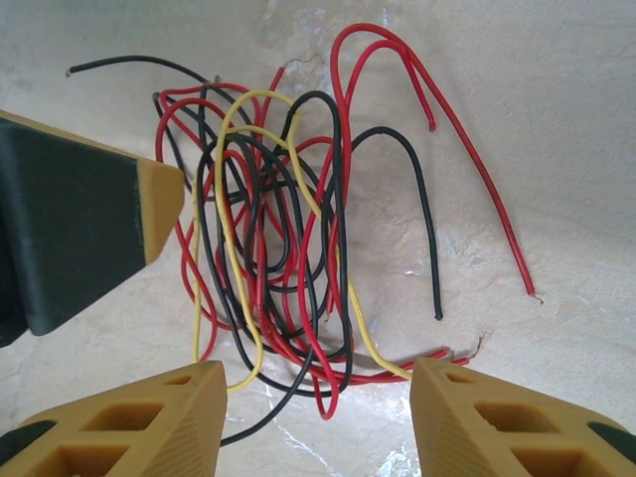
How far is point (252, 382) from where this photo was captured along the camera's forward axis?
23.7cm

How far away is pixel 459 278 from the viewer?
191 millimetres

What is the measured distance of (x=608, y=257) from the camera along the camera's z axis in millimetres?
168

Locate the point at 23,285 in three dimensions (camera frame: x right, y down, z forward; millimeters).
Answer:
(-79, 13, 105)

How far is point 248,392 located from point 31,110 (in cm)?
27.9

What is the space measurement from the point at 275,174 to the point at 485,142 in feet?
0.358

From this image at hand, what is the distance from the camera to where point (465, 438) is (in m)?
0.062

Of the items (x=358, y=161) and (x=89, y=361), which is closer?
(x=358, y=161)

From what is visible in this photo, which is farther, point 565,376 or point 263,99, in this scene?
point 263,99

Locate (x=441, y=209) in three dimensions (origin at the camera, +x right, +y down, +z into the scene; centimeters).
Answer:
(6.3, -1.3, 19.4)

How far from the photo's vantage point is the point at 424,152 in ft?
0.646

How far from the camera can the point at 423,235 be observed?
7.78 inches

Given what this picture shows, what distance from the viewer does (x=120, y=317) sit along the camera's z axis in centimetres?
27.7

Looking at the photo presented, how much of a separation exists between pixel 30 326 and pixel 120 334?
18.2 cm

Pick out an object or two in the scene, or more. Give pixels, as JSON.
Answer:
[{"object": "cables", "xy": [278, 248]}]

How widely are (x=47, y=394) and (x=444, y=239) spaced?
32.4 cm

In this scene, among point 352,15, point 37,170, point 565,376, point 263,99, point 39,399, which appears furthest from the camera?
point 39,399

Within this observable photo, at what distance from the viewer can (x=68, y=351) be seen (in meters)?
0.298
